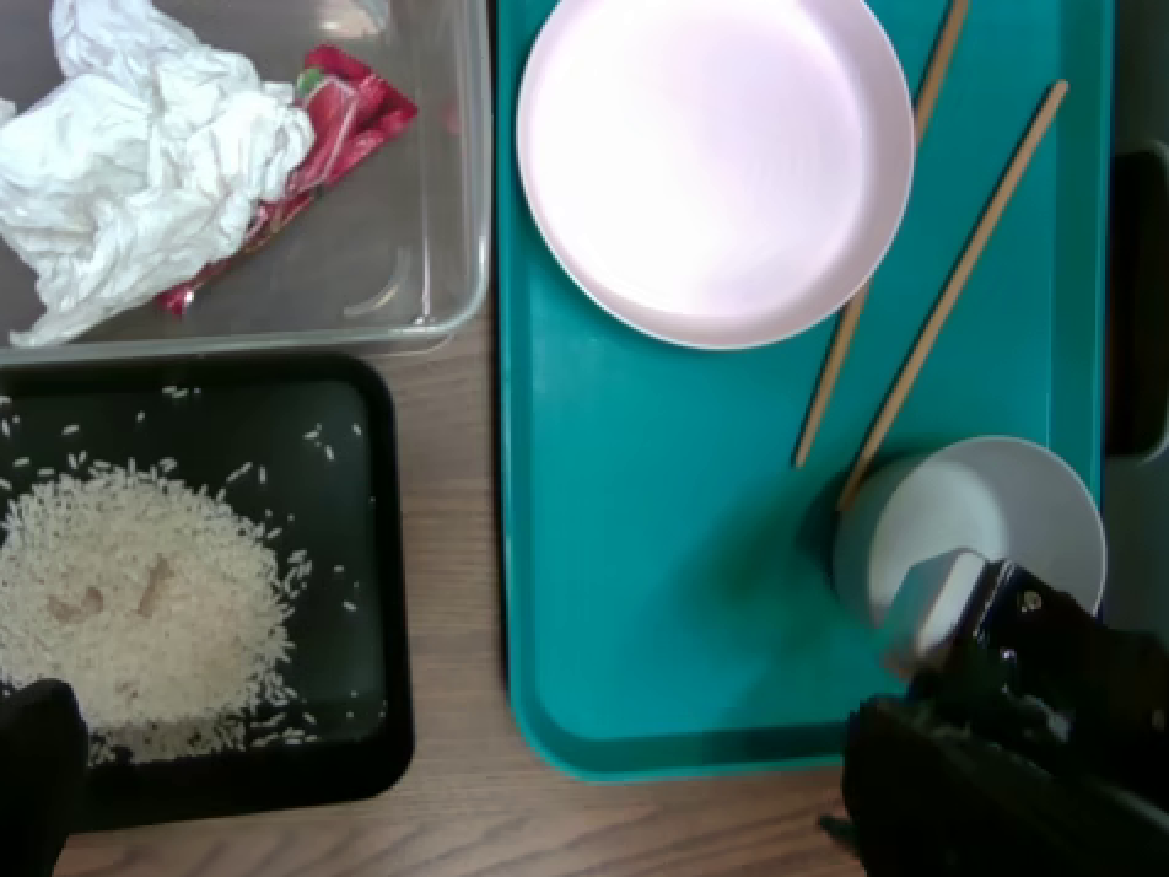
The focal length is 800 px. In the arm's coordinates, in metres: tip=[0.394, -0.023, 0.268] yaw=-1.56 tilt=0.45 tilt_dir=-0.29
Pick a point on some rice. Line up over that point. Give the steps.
Rice: pixel (131, 588)
Where the gripper would land: (382, 500)
Gap right in the image ≈ -0.109 m
Gap up in the image ≈ -0.039 m
Image right, in the arm's axes = (cos(yaw), sin(yaw)) = (cos(-1.56), sin(-1.56)) = (0.011, -1.000)
Image up, in the arm's axes = (-sin(yaw), cos(yaw)) = (1.000, 0.011)
Move = gap right × image right + gap up × image up = -0.109 × (0.011, -1.000) + (-0.039) × (1.000, 0.011) = (-0.040, 0.109) m
Goal = tip + move = (0.394, -0.023) + (-0.040, 0.109) = (0.354, 0.086) m
Length of the move = √((-0.040)² + 0.109²) = 0.116 m
Lined up before the move (within 0.02 m)? 0.116 ≥ 0.02, so no
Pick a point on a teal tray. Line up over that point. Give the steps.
Teal tray: pixel (693, 662)
Where the gripper would land: (382, 500)
Gap right in the image ≈ 0.152 m
Gap up in the image ≈ -0.080 m
Image right, in the arm's axes = (cos(yaw), sin(yaw)) = (cos(-1.56), sin(-1.56)) = (0.011, -1.000)
Image up, in the arm's axes = (-sin(yaw), cos(yaw)) = (1.000, 0.011)
Move = gap right × image right + gap up × image up = 0.152 × (0.011, -1.000) + (-0.080) × (1.000, 0.011) = (-0.078, -0.153) m
Goal = tip + move = (0.394, -0.023) + (-0.078, -0.153) = (0.316, -0.176) m
Length of the move = √((-0.078)² + (-0.153)²) = 0.172 m
Lined up before the move (within 0.02 m)? 0.172 ≥ 0.02, so no
